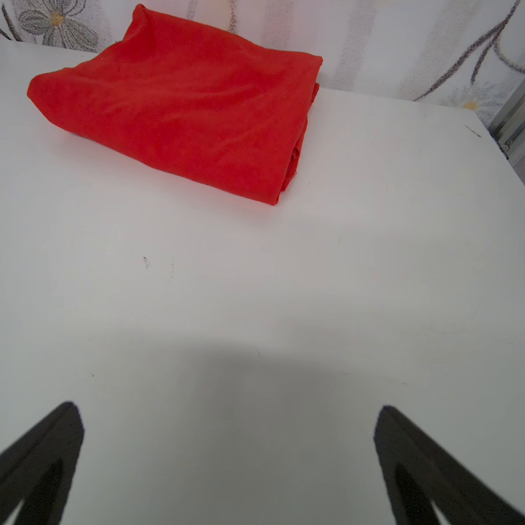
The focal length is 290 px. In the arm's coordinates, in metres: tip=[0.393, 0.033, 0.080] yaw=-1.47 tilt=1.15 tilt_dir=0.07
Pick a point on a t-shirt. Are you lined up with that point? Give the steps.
T-shirt: at (184, 105)
Where the gripper would land if lowered straight down: (212, 458)
Offset right in the image ≈ -0.034 m
Offset up in the image ≈ 0.255 m
Image right, in the arm's axes = (cos(yaw), sin(yaw)) = (cos(-1.47), sin(-1.47)) = (0.101, -0.995)
Image up, in the arm's axes = (-sin(yaw), cos(yaw)) = (0.995, 0.101)
Move = offset right · image right + offset up · image up = -0.034 · (0.101, -0.995) + 0.255 · (0.995, 0.101) = (0.250, 0.060) m
Target = tip + move = (0.393, 0.033) + (0.250, 0.060) = (0.643, 0.093) m
Length of the move = √(0.250² + 0.060²) = 0.257 m
Lined up (within 0.02 m)? 0.257 ≥ 0.02, so no
